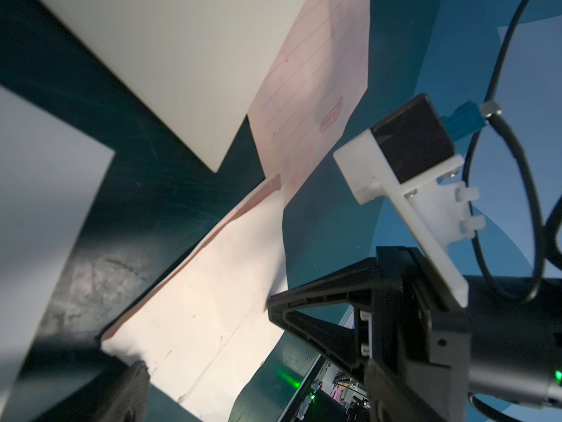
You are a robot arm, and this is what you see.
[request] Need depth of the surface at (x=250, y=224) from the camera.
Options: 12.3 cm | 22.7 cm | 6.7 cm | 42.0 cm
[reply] 12.3 cm
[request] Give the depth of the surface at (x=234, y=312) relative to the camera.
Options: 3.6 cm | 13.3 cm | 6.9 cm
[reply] 13.3 cm
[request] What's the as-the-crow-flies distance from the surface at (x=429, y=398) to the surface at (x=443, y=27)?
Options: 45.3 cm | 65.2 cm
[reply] 45.3 cm
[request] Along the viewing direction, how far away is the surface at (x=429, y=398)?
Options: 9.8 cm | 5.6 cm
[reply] 9.8 cm
